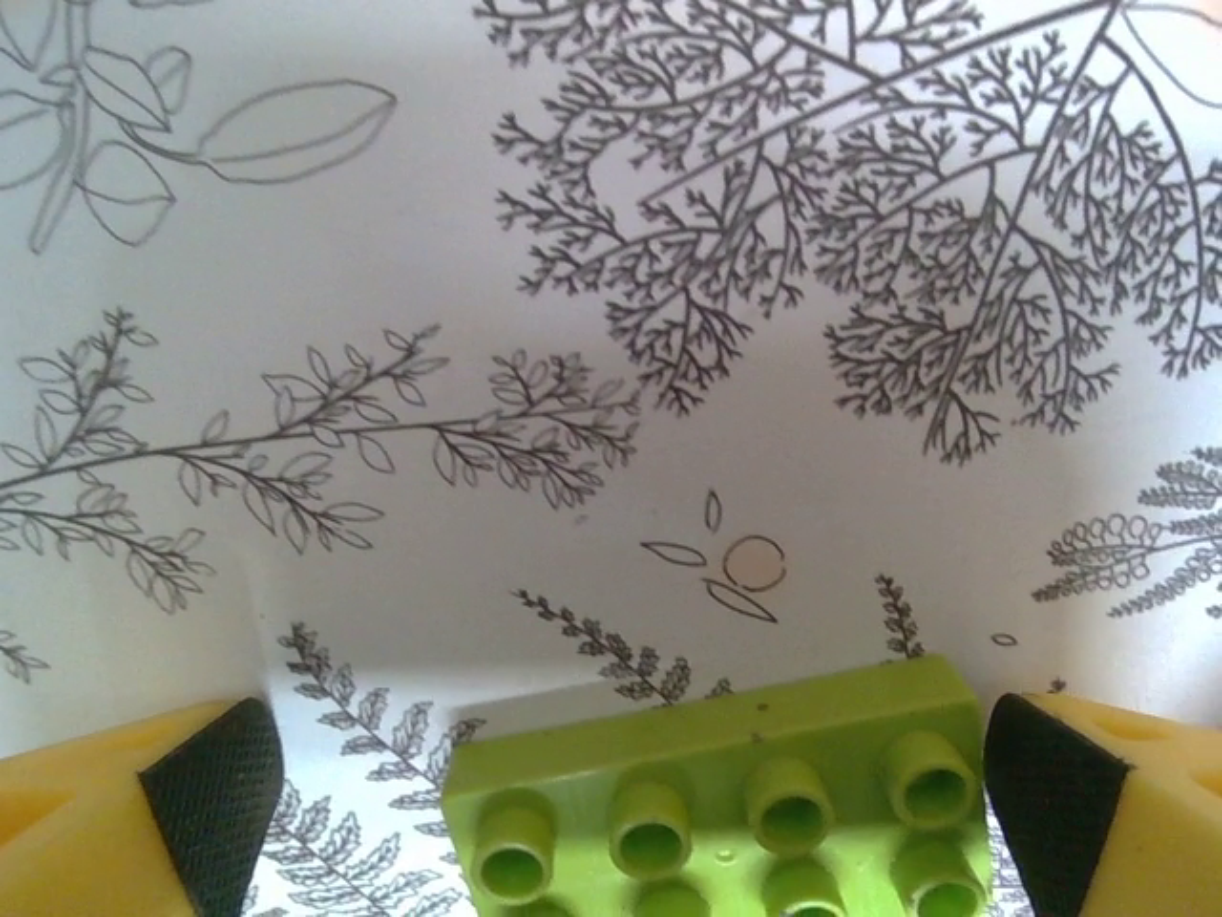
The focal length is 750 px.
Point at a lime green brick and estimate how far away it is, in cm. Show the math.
Pixel: (821, 797)
Edges: (445, 787), (980, 787)
Apparent size = 980 - 445 = 535 px
Real size ≈ 6.3 cm
Distance = focal length × real size / apparent size = 750 × 6.3 / 535 = 8.8 cm
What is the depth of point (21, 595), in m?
0.089
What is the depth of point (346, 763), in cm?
9.6
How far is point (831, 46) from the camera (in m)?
0.073
